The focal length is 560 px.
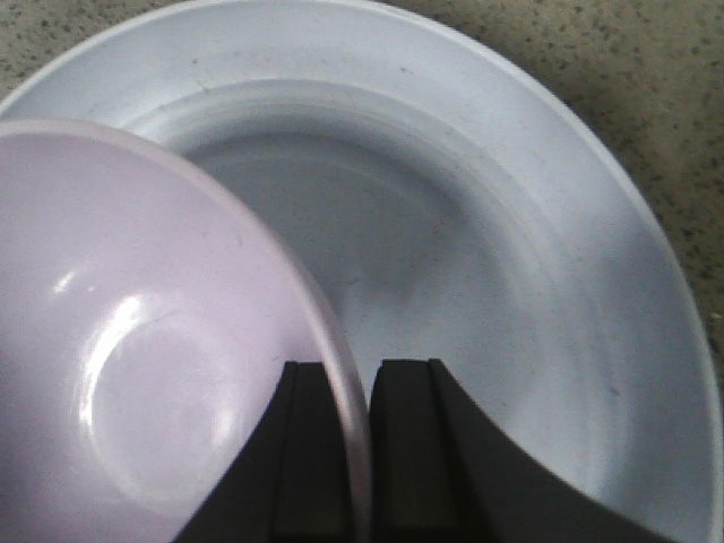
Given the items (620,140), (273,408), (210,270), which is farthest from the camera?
(620,140)

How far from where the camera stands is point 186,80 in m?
0.169

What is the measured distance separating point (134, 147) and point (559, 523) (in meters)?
0.091

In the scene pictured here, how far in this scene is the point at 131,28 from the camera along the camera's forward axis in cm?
16.4

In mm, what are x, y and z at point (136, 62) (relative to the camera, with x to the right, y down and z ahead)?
(-66, -56, 167)

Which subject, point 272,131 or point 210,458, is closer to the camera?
point 210,458

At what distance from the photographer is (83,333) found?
6.01 inches

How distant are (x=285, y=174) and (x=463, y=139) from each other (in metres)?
0.055

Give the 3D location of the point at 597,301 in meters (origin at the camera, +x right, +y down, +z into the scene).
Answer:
(0.059, 0.012, 0.142)

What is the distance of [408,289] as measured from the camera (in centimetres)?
16.2

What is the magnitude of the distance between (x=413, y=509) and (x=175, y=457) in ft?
0.312

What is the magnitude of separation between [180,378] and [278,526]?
91mm

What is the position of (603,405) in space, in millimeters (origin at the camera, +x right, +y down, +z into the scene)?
(60, 38, 141)

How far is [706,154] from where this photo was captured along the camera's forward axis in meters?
0.157

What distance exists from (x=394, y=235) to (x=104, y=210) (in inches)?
3.03

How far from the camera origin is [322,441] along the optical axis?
0.087 metres

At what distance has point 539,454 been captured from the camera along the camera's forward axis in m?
0.146

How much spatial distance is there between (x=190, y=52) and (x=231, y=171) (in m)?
0.036

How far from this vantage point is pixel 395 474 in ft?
0.271

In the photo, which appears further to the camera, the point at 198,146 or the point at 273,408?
the point at 198,146

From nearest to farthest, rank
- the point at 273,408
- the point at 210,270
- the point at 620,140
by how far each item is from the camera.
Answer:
the point at 273,408 → the point at 210,270 → the point at 620,140

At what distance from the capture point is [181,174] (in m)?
0.105
